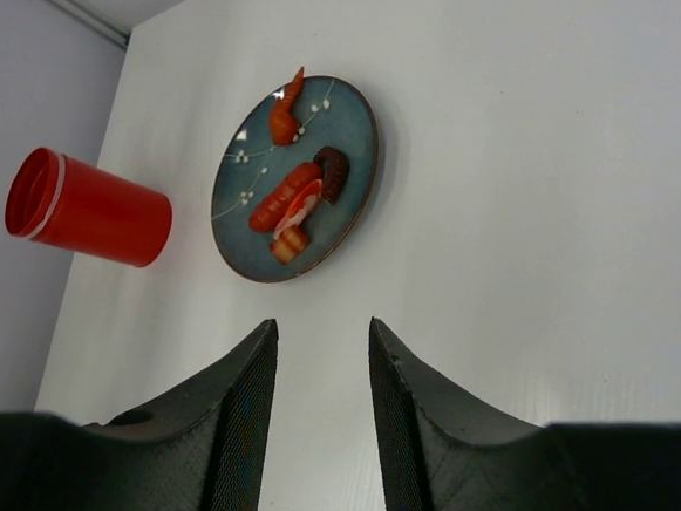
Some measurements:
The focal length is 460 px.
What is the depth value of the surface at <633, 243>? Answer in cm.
28.6 centimetres
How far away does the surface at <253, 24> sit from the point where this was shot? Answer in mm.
590 millimetres
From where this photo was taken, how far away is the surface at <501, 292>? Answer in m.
0.326 metres
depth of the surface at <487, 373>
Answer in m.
0.317 metres
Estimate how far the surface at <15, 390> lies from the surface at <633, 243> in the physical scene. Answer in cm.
86.2 centimetres
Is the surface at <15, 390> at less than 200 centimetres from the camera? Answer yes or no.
yes
